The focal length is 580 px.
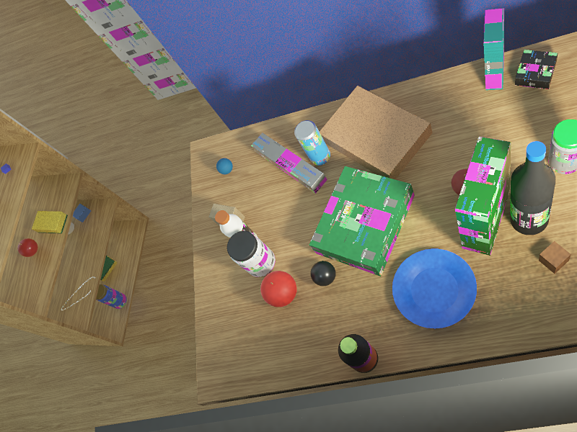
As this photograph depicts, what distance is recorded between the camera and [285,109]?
6.302 ft

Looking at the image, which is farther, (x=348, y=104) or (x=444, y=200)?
(x=348, y=104)

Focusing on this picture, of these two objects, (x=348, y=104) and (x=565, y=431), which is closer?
(x=348, y=104)

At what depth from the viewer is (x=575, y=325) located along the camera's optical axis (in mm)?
1111

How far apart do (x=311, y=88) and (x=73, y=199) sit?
96.8cm

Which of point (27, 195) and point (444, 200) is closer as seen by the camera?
point (444, 200)

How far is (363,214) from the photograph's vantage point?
4.189ft

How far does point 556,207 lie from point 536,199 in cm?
19.6

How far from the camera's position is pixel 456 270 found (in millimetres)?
1215

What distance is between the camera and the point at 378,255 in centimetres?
122.9

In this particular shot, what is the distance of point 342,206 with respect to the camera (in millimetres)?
1302

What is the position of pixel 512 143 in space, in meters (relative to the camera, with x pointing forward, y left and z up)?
(1.295, -0.502, 0.162)

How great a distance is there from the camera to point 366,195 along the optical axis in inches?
50.93

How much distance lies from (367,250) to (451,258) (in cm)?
17.7

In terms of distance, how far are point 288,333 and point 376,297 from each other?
21.4cm

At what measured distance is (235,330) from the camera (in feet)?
4.387

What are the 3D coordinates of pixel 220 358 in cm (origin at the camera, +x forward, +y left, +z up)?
(132.2, 15.6, -32.7)
